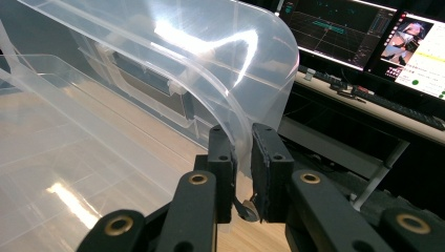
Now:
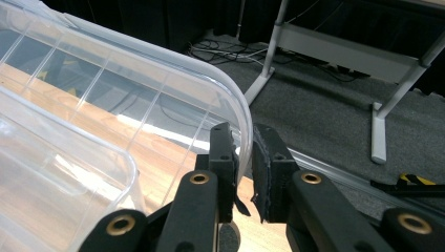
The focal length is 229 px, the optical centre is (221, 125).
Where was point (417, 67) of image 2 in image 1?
[382, 167]
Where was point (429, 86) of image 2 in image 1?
[397, 190]
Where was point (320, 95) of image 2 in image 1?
hidden
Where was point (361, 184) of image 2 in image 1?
out of view
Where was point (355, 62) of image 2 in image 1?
[335, 155]
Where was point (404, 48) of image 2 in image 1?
[374, 153]
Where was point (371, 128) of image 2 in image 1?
hidden
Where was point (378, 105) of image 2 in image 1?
[354, 196]
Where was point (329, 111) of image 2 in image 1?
hidden
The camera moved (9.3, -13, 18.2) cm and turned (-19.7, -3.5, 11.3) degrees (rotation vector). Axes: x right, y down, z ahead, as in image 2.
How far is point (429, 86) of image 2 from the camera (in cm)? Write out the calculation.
In image 1: (397, 190)
Lens distortion: small
With the camera's turn undone = (397, 190) rotated by (19.7, 3.5, -11.3) degrees = (420, 73)
Disparity in y = 73 − 86 = -13 px
Pixels from centre = 73 − 125 = -52 px
Depth = (focal length × move down − pixels from centre × move ahead) / disparity = (229 × (-13) − (-52) × 18.2) / (-13) = (-2977 − (-946.4)) / (-13) = -2030.6 / (-13) = 156.2 cm
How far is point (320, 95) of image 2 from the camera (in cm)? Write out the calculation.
In image 1: hidden, so can't triangulate
Depth ≈ 153.3 cm
